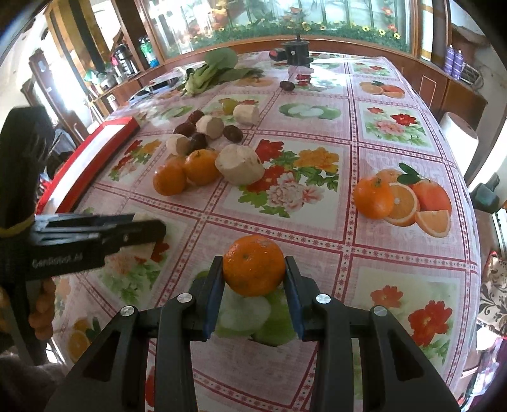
To fit around the small orange at (254, 260), the fingers should spread 3 cm.
In camera coordinates, the small orange at (254, 260) has a depth of 10 cm.
